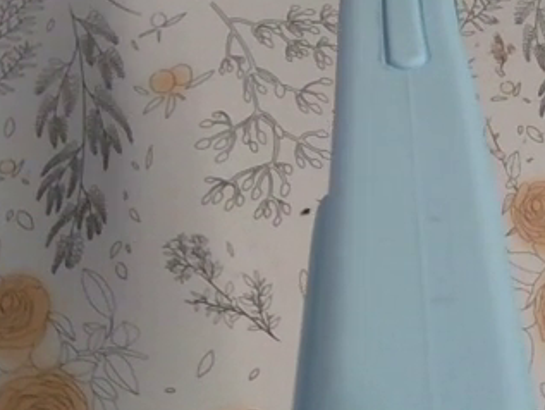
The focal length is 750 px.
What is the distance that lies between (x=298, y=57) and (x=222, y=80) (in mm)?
33

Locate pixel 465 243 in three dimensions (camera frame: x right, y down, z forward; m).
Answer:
(0.016, 0.003, 0.061)

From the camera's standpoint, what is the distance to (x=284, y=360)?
279 mm

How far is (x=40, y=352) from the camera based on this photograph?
286 mm

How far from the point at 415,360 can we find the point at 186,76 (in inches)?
10.64

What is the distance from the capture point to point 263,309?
0.285 metres

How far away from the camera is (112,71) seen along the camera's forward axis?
1.040 feet

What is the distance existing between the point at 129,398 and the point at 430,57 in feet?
0.750

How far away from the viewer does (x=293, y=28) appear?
318mm

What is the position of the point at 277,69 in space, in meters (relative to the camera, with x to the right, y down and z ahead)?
(0.003, -0.057, 0.313)

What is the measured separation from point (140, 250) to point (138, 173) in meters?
0.031

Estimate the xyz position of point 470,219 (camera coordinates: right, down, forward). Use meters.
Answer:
(0.017, 0.001, 0.062)

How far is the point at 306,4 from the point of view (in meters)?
0.321

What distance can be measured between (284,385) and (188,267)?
0.185 ft

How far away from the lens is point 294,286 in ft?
0.940

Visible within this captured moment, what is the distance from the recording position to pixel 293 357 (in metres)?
0.279

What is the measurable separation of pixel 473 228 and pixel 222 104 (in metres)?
0.255

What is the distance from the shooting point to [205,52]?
0.317 metres
